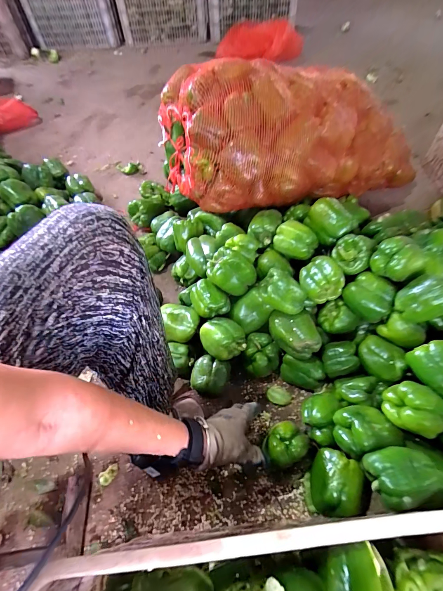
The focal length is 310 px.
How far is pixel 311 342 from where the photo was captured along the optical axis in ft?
1.998

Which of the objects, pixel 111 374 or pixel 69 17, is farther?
pixel 69 17

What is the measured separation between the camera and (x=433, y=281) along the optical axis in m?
0.533

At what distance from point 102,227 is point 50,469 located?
537 mm

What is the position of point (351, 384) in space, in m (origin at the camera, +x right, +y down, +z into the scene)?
(0.251, 0.173, 0.590)

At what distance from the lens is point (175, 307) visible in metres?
0.707

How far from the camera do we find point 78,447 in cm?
29.8

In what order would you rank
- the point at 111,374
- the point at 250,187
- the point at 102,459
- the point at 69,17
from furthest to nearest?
the point at 69,17
the point at 250,187
the point at 102,459
the point at 111,374

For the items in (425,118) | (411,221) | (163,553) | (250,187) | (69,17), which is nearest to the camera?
(163,553)

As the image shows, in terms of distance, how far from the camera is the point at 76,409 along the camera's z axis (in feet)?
0.937

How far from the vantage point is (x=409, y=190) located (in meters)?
1.003

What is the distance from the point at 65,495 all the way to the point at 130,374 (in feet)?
1.058

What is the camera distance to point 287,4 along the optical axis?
6.268 ft

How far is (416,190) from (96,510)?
123.4 centimetres

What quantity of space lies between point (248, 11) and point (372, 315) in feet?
7.303

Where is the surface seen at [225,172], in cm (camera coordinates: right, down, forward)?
(0.9, -28.1, 69.7)

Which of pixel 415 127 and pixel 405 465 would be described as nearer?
pixel 405 465

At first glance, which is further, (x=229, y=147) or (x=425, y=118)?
(x=425, y=118)

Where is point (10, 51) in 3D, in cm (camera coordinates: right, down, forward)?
(-114.9, -132.9, 166.5)

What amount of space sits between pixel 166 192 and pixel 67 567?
89.2cm

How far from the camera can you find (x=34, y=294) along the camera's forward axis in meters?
0.311

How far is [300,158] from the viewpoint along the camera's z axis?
712 mm

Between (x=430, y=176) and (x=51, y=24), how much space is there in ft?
6.761
